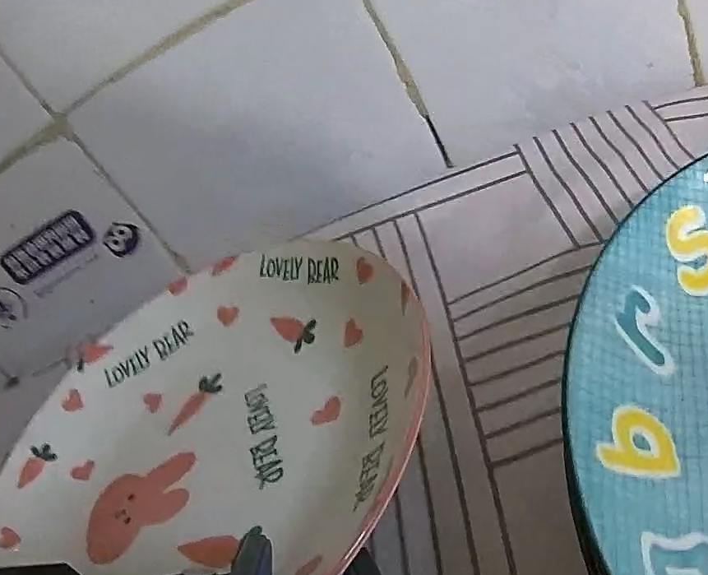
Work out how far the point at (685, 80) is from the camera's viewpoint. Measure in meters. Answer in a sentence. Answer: The camera sees the point at (685, 80) at a depth of 0.261 m.
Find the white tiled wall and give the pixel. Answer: (145, 14)
